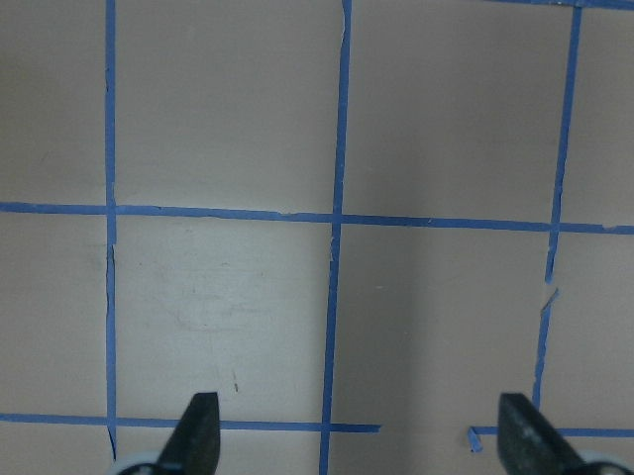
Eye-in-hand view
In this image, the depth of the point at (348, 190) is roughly 49.5 centimetres.
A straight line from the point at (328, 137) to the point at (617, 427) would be 47.7 centimetres long.
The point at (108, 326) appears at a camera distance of 50.3 centimetres.
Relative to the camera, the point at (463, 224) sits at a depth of 50.3 centimetres.
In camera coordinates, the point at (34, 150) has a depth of 47.9 centimetres.
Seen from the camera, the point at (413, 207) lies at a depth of 50.0 centimetres.
